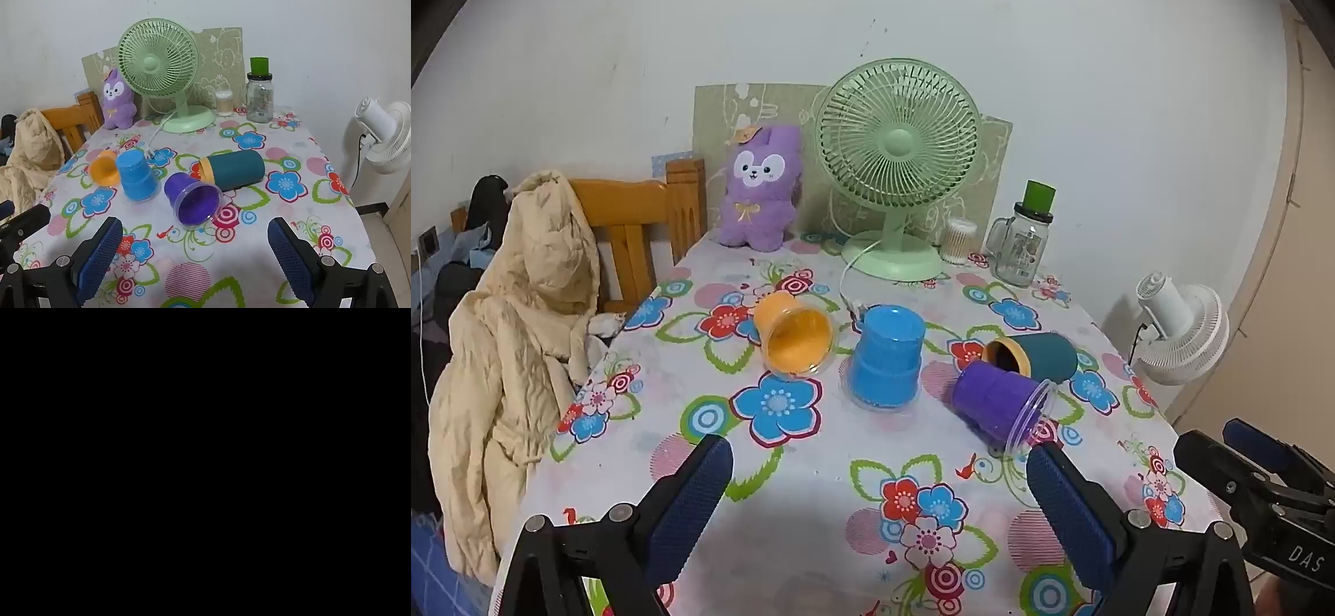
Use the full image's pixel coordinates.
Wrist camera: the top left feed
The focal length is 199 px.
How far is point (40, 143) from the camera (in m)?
0.641
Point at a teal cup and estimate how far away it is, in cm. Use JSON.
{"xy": [233, 170], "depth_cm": 32.5}
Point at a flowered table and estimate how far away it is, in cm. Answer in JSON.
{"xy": [261, 267], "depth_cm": 22.5}
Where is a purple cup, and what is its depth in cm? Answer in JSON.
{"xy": [193, 201], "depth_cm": 32.9}
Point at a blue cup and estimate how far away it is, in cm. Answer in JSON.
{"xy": [137, 177], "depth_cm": 32.8}
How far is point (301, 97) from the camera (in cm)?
61.2
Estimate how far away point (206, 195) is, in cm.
32.1
